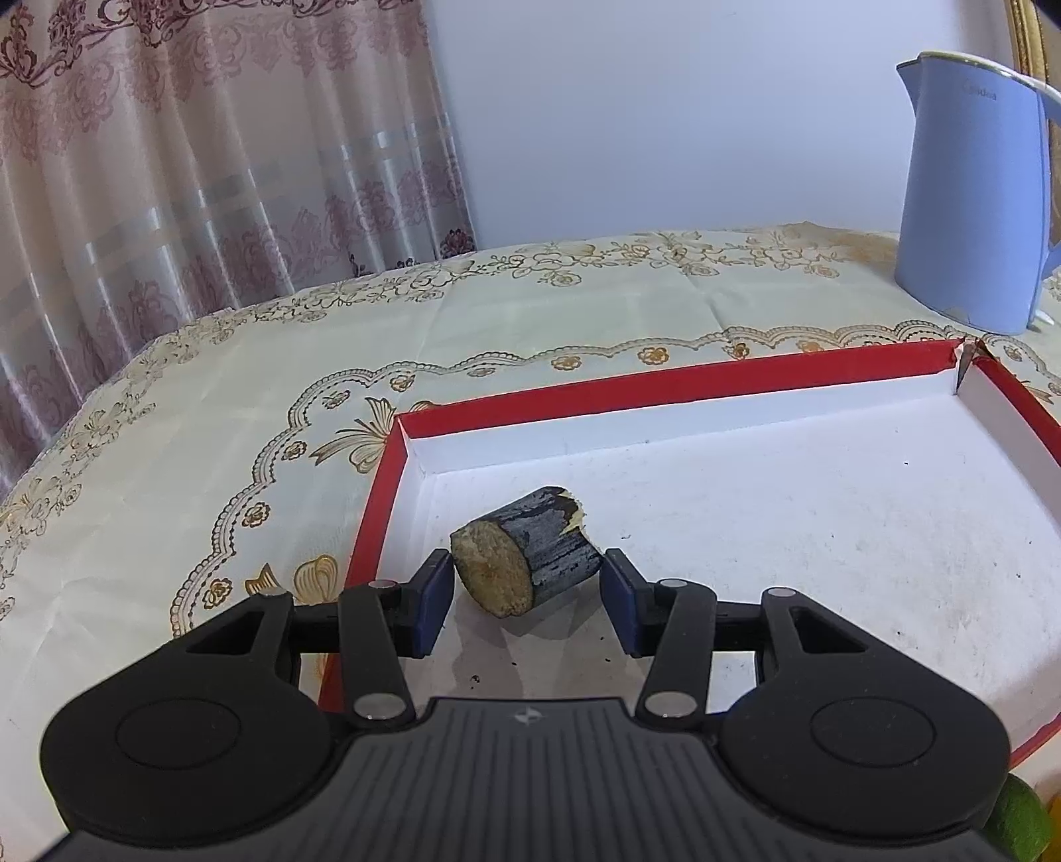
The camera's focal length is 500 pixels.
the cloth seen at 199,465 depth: 28 cm
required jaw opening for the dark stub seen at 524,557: 4 cm
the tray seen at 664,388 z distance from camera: 21 cm
